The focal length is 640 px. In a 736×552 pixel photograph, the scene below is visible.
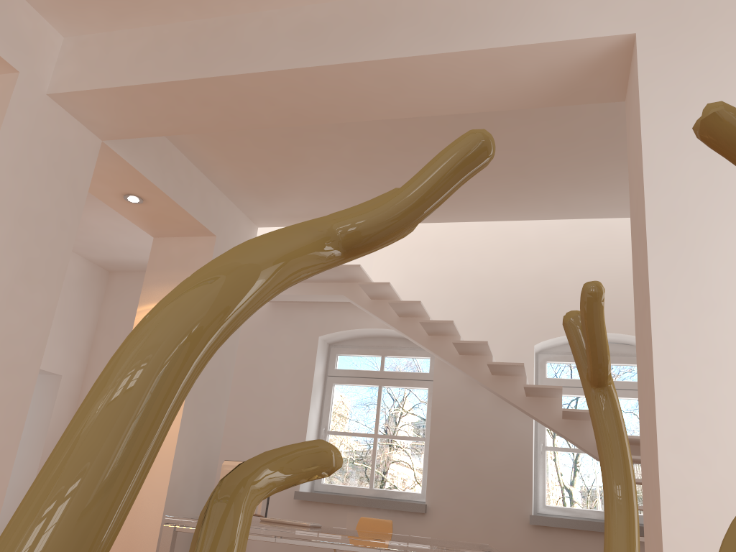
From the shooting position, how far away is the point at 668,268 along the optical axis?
238 centimetres

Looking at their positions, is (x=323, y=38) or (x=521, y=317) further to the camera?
(x=521, y=317)

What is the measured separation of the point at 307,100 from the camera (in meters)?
3.47

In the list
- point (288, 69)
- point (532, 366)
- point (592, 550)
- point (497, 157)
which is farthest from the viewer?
point (532, 366)

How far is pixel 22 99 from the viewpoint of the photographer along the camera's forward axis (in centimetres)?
351

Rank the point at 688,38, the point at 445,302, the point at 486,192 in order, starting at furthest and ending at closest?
the point at 445,302 > the point at 486,192 > the point at 688,38

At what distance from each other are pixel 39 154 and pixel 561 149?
3.31 metres

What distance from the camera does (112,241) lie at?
7.02m

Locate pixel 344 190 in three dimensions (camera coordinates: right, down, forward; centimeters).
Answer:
(-19, -72, 532)

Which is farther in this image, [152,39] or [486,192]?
[486,192]

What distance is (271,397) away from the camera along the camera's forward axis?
6.91 m

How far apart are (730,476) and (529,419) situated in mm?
4095

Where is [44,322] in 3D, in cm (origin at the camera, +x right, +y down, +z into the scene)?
(-186, 27, 365)

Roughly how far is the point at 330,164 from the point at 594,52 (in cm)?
242

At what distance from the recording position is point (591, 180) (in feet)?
15.7

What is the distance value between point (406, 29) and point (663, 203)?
1.48 meters

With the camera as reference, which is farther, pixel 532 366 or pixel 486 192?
pixel 532 366

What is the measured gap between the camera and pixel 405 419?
28.1ft

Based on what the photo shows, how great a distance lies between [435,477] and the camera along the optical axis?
616 centimetres

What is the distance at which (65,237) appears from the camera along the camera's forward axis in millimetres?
3808

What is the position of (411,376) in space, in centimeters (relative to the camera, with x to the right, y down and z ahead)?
(47, 109, 691)

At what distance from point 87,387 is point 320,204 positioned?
159 inches

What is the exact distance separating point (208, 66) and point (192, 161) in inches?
71.1
